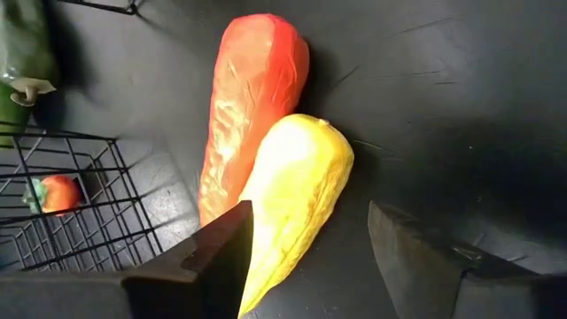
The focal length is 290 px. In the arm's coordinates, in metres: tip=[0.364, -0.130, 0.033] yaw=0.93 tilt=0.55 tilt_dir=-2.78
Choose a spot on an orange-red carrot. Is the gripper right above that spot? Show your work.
Orange-red carrot: pixel (248, 106)
Going straight down, the gripper lands at: (316, 209)
Error right in the image ~ -0.027 m
Error up in the image ~ 0.042 m
Image right, in the arm's axes = (cos(yaw), sin(yaw)) = (cos(0.93), sin(0.93)) = (0.598, 0.802)
Image up, in the arm's axes = (-sin(yaw), cos(yaw)) = (-0.802, 0.598)
Move = error right * image right + error up * image up = -0.027 * (0.598, 0.802) + 0.042 * (-0.802, 0.598) = (-0.050, 0.003) m
New position = tip + move = (0.364, -0.130) + (-0.050, 0.003) = (0.314, -0.127) m
Distance to move = sqrt((-0.050)**2 + 0.003**2) = 0.050 m
Lined up (within 0.02 m)? 0.050 >= 0.02, so no
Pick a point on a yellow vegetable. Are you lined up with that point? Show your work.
Yellow vegetable: pixel (292, 199)
Going straight down, the gripper lands at: (316, 209)
Error right in the image ~ -0.008 m
Error up in the image ~ 0.004 m
Image right, in the arm's axes = (cos(yaw), sin(yaw)) = (cos(0.93), sin(0.93)) = (0.598, 0.802)
Image up, in the arm's axes = (-sin(yaw), cos(yaw)) = (-0.802, 0.598)
Move = error right * image right + error up * image up = -0.008 * (0.598, 0.802) + 0.004 * (-0.802, 0.598) = (-0.008, -0.004) m
New position = tip + move = (0.364, -0.130) + (-0.008, -0.004) = (0.356, -0.134) m
Distance to move = sqrt((-0.008)**2 + (-0.004)**2) = 0.009 m
Lined up (within 0.02 m)? 0.009 < 0.02, so yes
